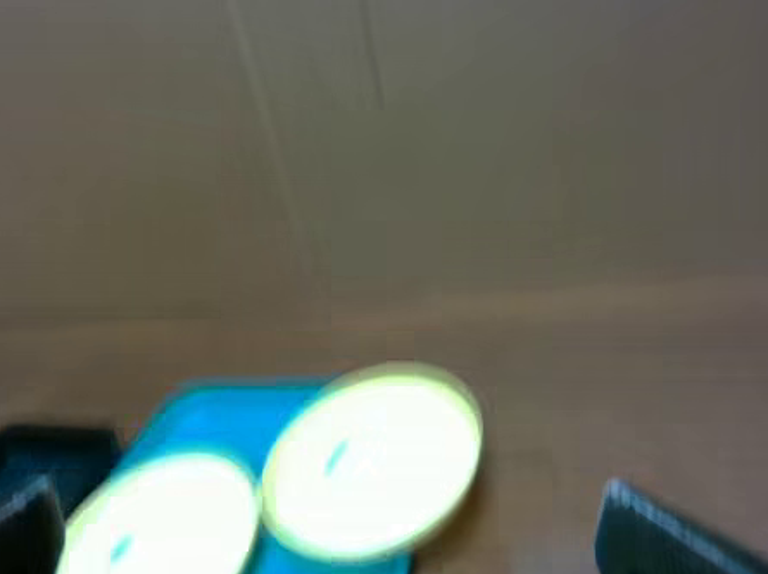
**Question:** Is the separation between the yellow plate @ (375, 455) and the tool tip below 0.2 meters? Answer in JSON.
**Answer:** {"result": false}

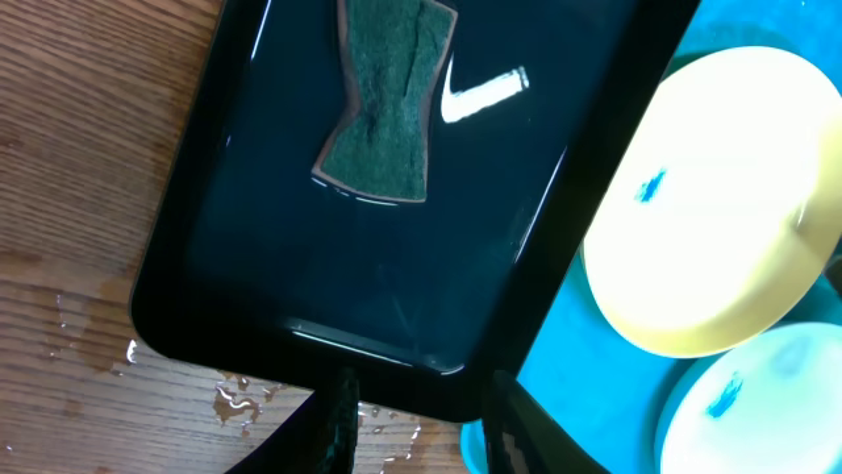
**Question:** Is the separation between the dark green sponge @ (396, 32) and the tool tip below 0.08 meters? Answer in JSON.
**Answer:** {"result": false}

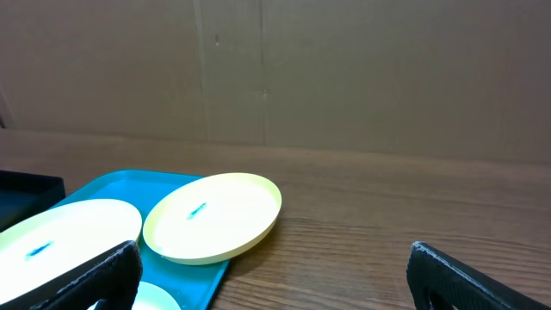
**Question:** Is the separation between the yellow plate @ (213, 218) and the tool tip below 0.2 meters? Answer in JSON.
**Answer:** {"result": false}

